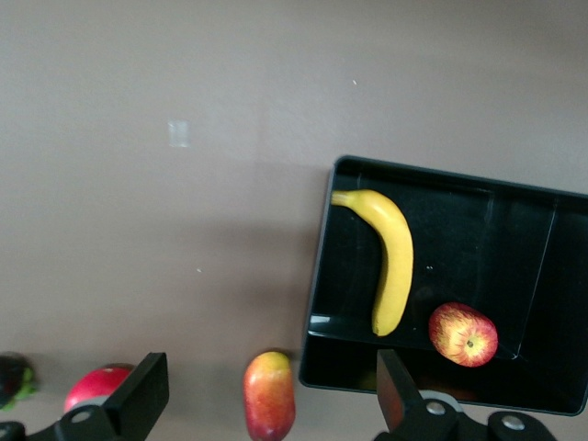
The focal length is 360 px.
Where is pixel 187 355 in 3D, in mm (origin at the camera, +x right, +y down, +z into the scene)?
(-142, 171, 463)

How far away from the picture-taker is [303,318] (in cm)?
46.5

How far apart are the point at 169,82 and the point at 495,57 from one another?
15.38 inches

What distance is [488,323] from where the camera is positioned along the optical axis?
416 mm

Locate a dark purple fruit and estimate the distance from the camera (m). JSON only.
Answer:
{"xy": [14, 379], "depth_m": 0.423}

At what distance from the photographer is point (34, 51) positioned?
40.0cm

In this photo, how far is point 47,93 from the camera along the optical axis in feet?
1.336

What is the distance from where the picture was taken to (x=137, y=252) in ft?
1.442

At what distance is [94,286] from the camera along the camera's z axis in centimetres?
44.3

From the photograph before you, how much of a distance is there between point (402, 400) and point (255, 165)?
35.3cm

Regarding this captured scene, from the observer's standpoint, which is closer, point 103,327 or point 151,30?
point 151,30

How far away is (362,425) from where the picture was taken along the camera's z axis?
0.495m

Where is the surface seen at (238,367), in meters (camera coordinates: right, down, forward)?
(-0.077, 0.189, 0.469)

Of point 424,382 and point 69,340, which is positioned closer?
point 424,382

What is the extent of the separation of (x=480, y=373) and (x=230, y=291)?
331 millimetres

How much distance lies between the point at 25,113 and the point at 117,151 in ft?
0.362

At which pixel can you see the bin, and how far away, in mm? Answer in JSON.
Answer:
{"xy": [496, 239], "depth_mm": 461}

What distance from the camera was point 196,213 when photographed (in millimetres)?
436

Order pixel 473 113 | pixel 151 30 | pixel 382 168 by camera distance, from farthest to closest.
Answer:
1. pixel 473 113
2. pixel 151 30
3. pixel 382 168
